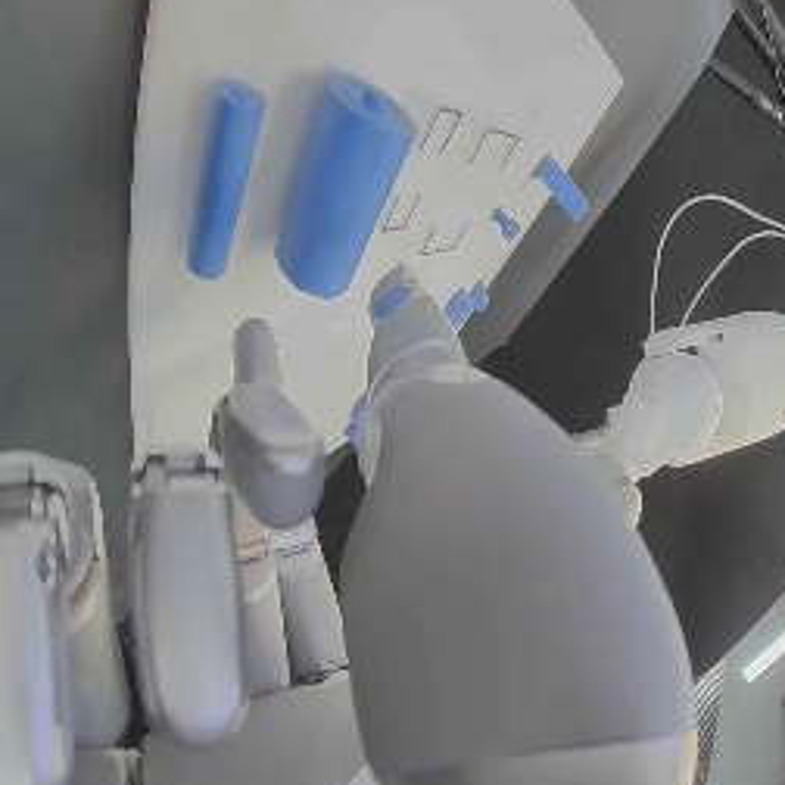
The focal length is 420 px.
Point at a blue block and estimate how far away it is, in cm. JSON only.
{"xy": [235, 107], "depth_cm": 9.1}
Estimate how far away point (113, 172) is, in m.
0.097
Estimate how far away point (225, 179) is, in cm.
10.5
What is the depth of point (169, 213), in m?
0.115
